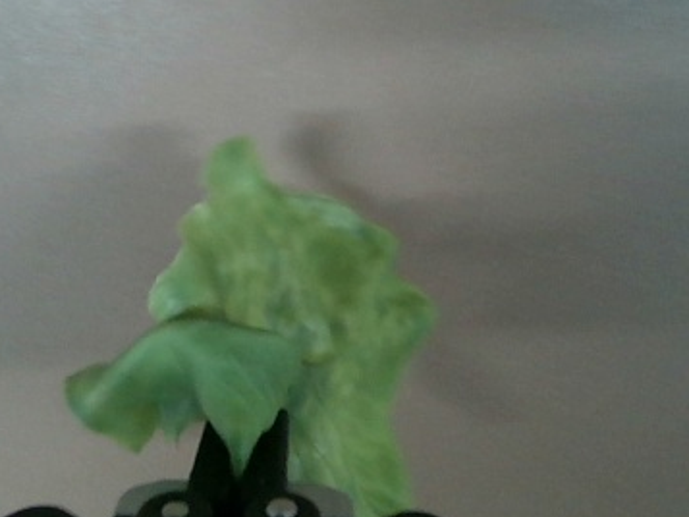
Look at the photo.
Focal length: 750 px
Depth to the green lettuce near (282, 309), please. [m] 0.161 m.
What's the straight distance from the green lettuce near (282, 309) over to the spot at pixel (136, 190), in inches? Around 3.9 in, point to point.
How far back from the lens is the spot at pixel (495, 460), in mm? Maybe 278 mm.
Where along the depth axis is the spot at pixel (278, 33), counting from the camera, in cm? About 22.2 cm from the camera.
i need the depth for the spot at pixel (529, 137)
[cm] About 23.7 cm.
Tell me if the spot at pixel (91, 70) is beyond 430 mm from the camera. nope
